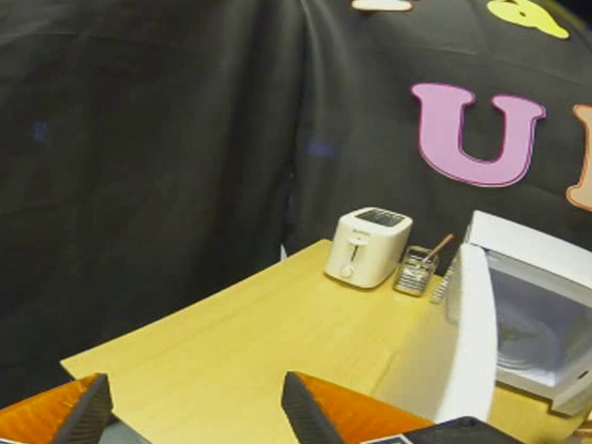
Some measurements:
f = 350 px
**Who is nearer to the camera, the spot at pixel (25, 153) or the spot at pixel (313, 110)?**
The spot at pixel (25, 153).

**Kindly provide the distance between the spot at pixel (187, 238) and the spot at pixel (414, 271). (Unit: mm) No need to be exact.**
Around 493 millimetres.

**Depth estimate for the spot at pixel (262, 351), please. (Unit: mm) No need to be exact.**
Around 453 millimetres.

